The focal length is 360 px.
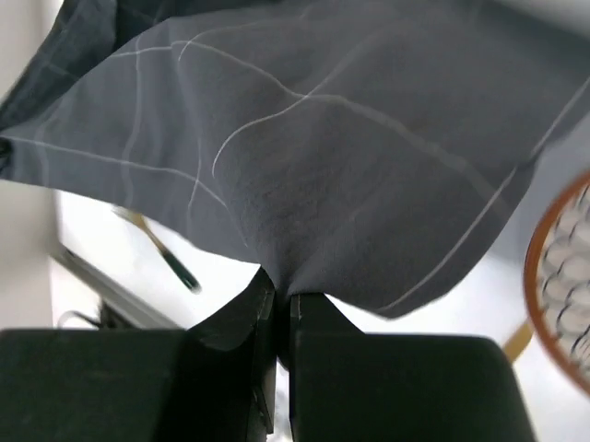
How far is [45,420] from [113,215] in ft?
2.121

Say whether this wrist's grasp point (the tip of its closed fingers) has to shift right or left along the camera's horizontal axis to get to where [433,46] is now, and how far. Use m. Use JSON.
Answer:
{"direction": "right", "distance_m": 0.096}

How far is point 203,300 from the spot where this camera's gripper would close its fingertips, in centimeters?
40.4

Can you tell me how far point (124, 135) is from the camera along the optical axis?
0.248 metres

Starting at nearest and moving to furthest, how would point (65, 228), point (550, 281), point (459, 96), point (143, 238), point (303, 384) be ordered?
point (303, 384) → point (459, 96) → point (550, 281) → point (143, 238) → point (65, 228)

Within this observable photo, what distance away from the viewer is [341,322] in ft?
0.274

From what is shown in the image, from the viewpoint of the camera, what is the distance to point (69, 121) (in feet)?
0.843

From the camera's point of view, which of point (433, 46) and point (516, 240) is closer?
point (433, 46)

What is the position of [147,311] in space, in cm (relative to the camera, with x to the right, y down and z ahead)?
(-26.2, 15.6, 60.2)

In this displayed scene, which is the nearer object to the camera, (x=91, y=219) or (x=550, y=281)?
(x=550, y=281)

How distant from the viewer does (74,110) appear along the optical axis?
0.256m

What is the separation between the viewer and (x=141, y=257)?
1.907ft

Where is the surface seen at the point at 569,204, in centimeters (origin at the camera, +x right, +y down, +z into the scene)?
(17.9, -0.9, 24.0)

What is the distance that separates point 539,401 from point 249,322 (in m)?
0.329

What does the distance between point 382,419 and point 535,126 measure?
26.9 cm

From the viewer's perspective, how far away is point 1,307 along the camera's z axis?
2.347ft

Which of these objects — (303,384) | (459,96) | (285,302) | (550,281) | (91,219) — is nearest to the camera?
(303,384)

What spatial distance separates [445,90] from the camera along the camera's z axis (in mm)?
232

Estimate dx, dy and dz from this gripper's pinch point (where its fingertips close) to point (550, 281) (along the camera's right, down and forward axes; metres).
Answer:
(0.185, 0.026, 0.109)

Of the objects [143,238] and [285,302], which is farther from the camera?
[143,238]

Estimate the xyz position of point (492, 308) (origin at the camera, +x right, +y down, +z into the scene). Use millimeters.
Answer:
(161, 76, 305)

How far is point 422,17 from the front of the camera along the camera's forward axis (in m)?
0.260

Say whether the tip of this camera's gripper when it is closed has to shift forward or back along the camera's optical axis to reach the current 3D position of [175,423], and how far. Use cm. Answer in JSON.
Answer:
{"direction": "back", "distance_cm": 11.4}

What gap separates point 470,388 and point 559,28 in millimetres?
304

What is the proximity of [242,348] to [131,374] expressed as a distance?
0.092 feet

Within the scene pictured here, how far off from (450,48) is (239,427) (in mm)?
267

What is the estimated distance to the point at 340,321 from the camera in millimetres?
84
